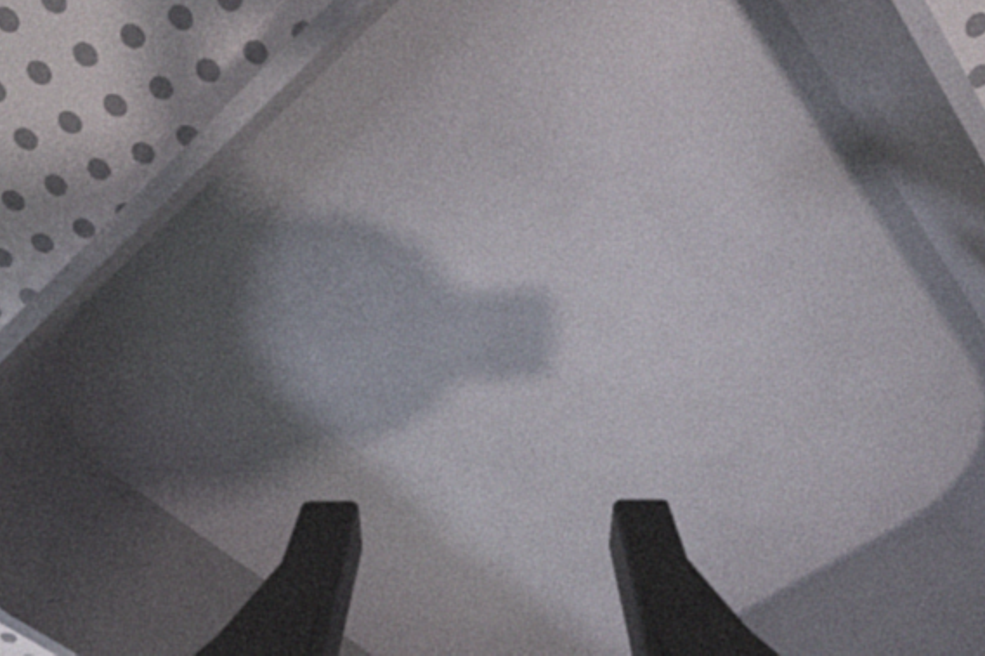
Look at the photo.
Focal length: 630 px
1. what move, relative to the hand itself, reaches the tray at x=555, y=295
Looks like 17 millimetres to the right, 8 millimetres up and 61 millimetres forward.
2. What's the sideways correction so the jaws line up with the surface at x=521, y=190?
Maybe 8 millimetres to the right.
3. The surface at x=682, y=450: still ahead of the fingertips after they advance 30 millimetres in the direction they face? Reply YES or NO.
YES.
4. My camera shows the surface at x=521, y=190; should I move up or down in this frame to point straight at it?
Up, in the camera frame.
